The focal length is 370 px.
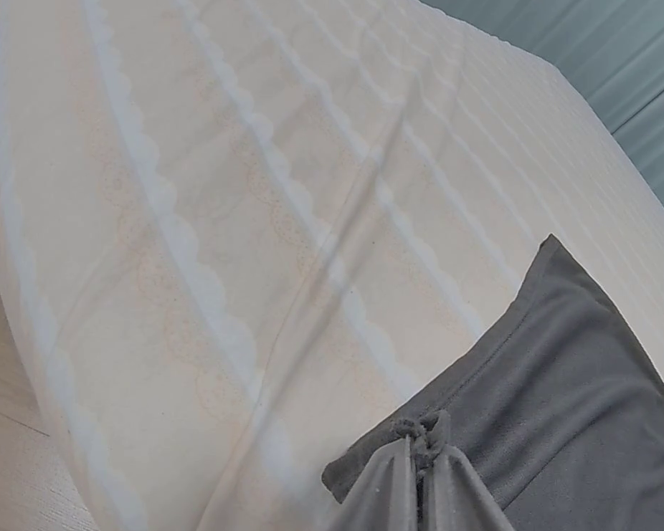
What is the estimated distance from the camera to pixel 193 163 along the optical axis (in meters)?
0.206

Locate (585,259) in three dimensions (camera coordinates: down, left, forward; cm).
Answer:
(-0.7, -29.4, 36.9)

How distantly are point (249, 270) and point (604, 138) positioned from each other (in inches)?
45.60

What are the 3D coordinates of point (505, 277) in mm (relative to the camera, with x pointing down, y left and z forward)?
(10, -140, 279)

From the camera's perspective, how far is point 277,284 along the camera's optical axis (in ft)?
0.634

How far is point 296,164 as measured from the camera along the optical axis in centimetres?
24.0

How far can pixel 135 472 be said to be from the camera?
0.430ft

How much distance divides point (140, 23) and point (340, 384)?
11.17 inches

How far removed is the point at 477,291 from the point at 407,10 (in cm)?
52.1

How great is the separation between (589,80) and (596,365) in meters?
1.522

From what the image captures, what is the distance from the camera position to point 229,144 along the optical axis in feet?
0.732

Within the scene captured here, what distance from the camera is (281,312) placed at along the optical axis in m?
0.187

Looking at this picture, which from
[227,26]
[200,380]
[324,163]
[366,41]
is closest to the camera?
[200,380]

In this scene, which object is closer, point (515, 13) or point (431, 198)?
point (431, 198)

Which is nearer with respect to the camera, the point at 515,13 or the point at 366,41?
the point at 366,41

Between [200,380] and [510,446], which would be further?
[510,446]

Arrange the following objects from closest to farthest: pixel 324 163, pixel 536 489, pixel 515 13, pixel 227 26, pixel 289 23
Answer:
1. pixel 536 489
2. pixel 324 163
3. pixel 227 26
4. pixel 289 23
5. pixel 515 13

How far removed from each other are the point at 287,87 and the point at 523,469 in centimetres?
31.0

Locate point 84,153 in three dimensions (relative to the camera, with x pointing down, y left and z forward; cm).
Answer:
(-5.7, 13.2, 18.0)

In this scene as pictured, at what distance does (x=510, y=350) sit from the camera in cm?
22.4

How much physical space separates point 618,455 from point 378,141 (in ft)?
1.081

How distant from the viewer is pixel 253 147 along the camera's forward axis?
9.07 inches

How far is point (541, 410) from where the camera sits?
20.8 centimetres
